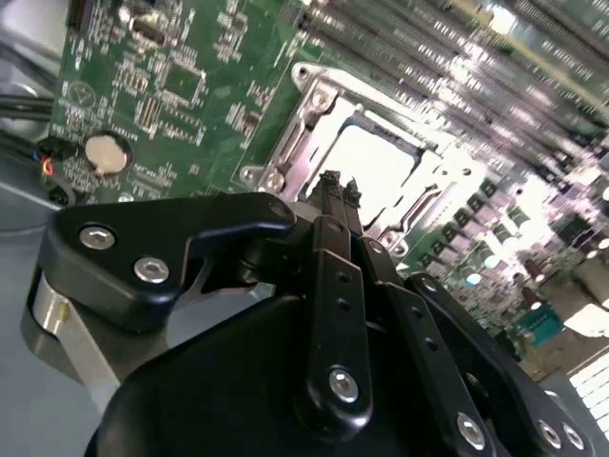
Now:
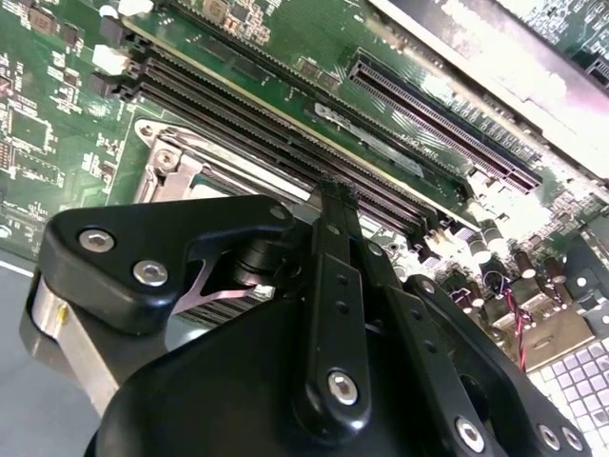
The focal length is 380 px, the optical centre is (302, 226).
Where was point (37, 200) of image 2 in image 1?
[169, 161]
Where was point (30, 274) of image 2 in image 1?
hidden
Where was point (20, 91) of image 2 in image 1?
[184, 41]
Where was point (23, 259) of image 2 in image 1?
hidden
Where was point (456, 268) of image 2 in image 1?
[579, 212]
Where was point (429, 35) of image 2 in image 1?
out of view
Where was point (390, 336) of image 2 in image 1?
on the gripper
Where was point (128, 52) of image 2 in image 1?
out of view
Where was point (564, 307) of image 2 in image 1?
out of view
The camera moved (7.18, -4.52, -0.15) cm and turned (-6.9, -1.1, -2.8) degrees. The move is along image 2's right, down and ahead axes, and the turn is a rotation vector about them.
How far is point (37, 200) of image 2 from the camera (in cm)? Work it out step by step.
Match in image 1: (169, 161)
Lens distortion: small
Without the rotation = (169, 161) rotated by (6.9, 1.1, 2.8) degrees = (178, 107)
Shift in x = 178 - 37 = 141 px
Pixels from centre = 178 - 302 = -124 px
Depth = (focal length × move right - pixels from centre × move ahead) / shift = (380 × 7.18 - (-124) × (-0.15)) / 141 = (2728.4 - 18.6) / 141 = 2709.8 / 141 = 19.2 cm
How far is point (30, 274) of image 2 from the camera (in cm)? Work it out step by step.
Match in image 1: hidden, so can't triangulate
Estimated depth ≈ 21.2 cm
